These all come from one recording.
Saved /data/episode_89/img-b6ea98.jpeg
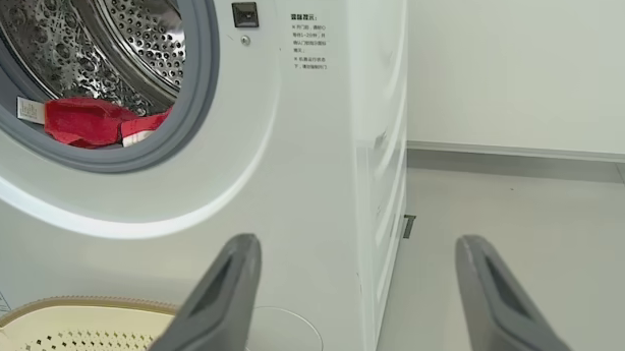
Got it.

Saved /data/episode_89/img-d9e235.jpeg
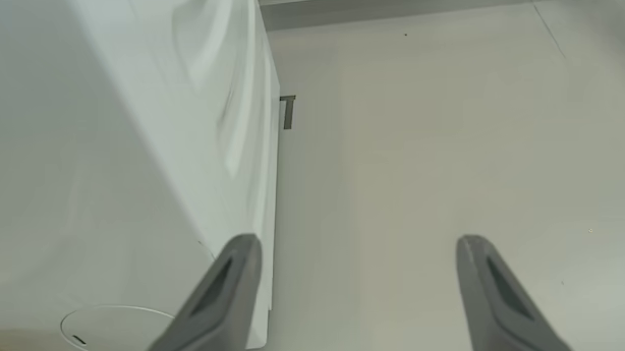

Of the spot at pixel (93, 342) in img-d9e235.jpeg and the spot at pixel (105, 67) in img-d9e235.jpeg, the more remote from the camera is the spot at pixel (93, 342) in img-d9e235.jpeg.
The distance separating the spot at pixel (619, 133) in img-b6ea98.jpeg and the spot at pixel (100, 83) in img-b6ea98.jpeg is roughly 99.2 centimetres.
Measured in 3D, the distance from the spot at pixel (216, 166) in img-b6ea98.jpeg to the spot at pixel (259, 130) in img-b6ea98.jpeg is 7.2 centimetres.
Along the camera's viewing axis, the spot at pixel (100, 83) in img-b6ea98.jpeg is 88.0 centimetres out.
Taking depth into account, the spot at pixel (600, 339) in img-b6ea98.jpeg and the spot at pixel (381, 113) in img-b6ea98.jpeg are 46.2 centimetres apart.
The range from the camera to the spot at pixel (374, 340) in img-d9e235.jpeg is 50.1 centimetres.
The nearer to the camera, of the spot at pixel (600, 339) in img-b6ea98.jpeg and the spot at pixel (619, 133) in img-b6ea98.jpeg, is the spot at pixel (600, 339) in img-b6ea98.jpeg.
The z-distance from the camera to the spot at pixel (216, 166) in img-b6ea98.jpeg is 54.1 centimetres.
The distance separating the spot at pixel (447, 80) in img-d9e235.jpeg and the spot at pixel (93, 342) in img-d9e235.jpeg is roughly 62.5 centimetres.
